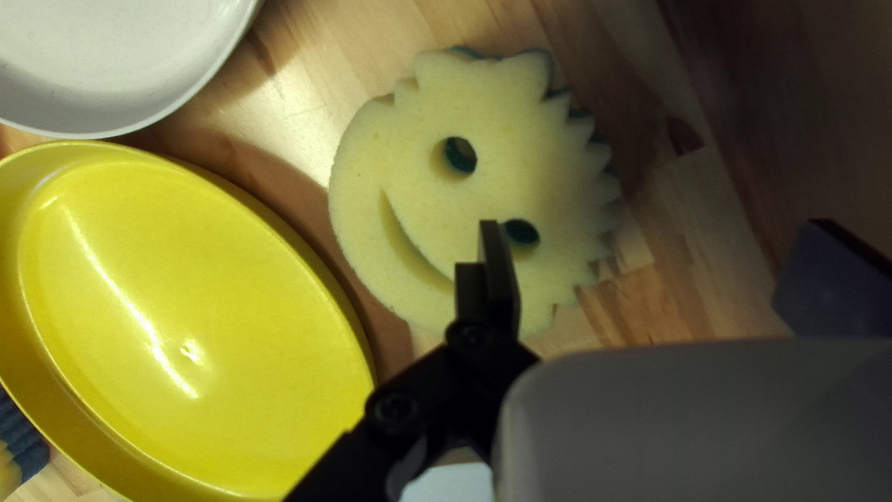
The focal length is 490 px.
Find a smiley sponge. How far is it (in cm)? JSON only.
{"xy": [466, 150], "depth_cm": 17.0}
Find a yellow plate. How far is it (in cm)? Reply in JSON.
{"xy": [187, 373], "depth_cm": 28.6}
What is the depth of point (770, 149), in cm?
16.8
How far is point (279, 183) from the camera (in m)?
0.22
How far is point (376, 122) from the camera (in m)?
0.16
